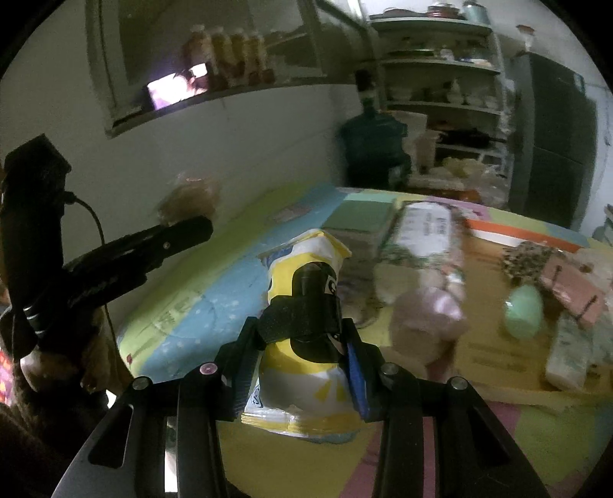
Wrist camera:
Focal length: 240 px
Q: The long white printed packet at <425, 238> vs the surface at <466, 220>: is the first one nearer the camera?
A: Yes
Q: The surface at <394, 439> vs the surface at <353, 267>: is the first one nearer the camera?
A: Yes
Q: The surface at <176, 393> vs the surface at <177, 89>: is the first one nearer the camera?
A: Yes
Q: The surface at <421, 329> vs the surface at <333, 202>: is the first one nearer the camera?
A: Yes
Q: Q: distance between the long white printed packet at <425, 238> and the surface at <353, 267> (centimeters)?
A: Looks like 8.7 cm.
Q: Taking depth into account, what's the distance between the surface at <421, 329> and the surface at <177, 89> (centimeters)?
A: I'd say 51.6 cm.
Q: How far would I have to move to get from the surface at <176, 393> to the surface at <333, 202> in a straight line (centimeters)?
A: About 41.1 cm, straight-line.
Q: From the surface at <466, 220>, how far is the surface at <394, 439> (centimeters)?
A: I get 30.3 cm.
